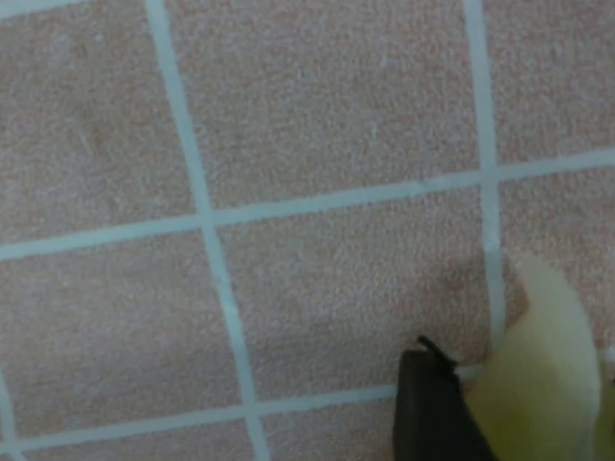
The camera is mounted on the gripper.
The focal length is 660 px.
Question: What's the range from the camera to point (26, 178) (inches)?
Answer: It's roughly 4.6 in from the lens.

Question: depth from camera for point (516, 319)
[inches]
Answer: Estimated at 4.9 in.

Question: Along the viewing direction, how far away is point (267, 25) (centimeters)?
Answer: Depth: 10.8 cm.

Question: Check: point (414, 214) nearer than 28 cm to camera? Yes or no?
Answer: yes

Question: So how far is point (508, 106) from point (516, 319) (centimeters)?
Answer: Estimated: 3.9 cm.

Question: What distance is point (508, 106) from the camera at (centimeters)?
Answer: Approximately 11.2 cm.

